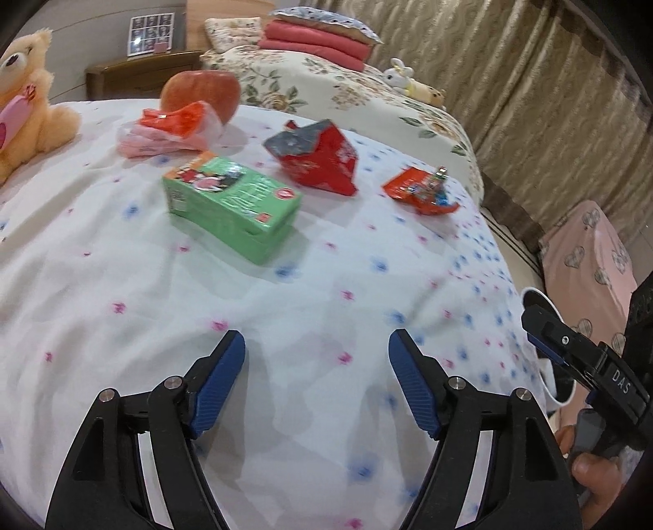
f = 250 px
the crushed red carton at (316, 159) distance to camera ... 18 centimeters
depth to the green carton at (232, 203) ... 14 centimeters
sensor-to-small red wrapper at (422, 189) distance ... 23 centimeters
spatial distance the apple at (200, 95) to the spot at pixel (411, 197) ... 23 centimeters
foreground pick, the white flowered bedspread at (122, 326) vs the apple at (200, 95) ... the white flowered bedspread
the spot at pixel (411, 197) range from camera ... 24 centimeters
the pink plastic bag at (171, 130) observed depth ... 17 centimeters
